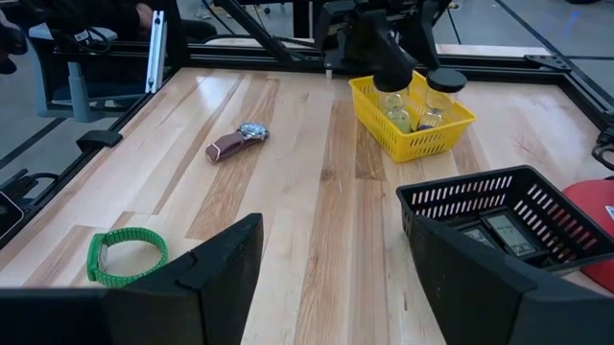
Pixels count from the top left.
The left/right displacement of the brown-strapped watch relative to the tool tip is 9.2 centimeters left.
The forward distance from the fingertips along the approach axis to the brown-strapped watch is 33.2 centimeters.
